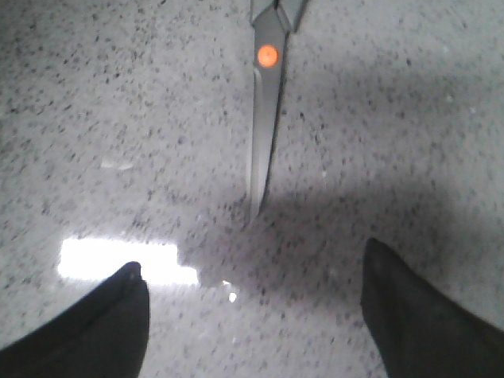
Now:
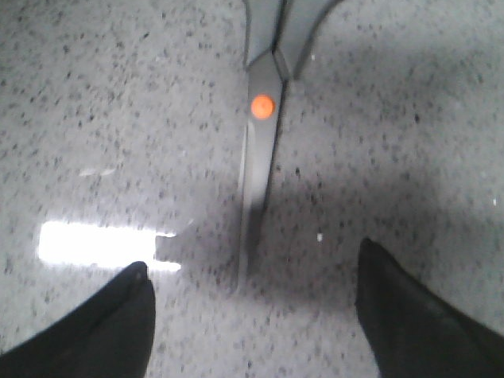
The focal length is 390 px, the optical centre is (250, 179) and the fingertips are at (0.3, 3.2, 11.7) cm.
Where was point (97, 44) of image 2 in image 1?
[121, 11]
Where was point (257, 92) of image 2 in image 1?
[263, 42]
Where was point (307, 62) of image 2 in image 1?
[307, 12]
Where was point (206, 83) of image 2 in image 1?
[217, 40]
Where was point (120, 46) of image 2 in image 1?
[141, 12]
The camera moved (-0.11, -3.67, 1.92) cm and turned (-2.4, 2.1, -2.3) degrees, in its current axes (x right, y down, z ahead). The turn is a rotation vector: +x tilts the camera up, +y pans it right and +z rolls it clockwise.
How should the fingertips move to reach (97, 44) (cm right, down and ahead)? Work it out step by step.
Same point in image 1: (121, 11)
Lens distortion: small
Without the rotation = (121, 11) rotated by (2.4, -2.1, 2.3) degrees = (110, -17)
Parallax in y = -17 - 44 = -61 px
Pixels from centre = -17 - 179 = -196 px
Depth = (focal length * move down - pixels from centre * move ahead) / parallax = (390 * (-3.67) - (-196) * 1.92) / (-61) = (-1431.3 - (-376.32)) / (-61) = -1054.98 / (-61) = 17.3 cm
Right of the camera ≈ -6.7 cm
Down from the camera ≈ -5.8 cm
Offset = (right, down, depth) - fingertips = (-6.7, -5.8, 17.3) - (0.3, 3.2, 11.7) = (-7.0, -9.0, 5.6) cm
Between the fingers? no
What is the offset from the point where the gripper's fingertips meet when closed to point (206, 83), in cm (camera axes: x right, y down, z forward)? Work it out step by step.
Same point in image 1: (217, 40)
Lens distortion: small
Without the rotation = (217, 40) rotated by (2.4, -2.1, 2.3) degrees = (208, 19)
Parallax in y = 19 - 83 = -64 px
Pixels from centre = 19 - 179 = -160 px
Depth = (focal length * move down - pixels from centre * move ahead) / parallax = (390 * (-3.67) - (-160) * 1.92) / (-64) = (-1431.3 - (-307.2)) / (-64) = -1124.1 / (-64) = 17.6 cm
Right of the camera = (x - centre x) * depth / focal length = (206 - 250) * 17.6 / 390 = -2.0 cm
Down from the camera = (y - centre y) * depth / focal length = (83 - 179) * 17.6 / 390 = -4.3 cm
Offset = (right, down, depth) - fingertips = (-2.0, -4.3, 17.6) - (0.3, 3.2, 11.7) = (-2.3, -7.5, 5.9) cm
Between the fingers? no
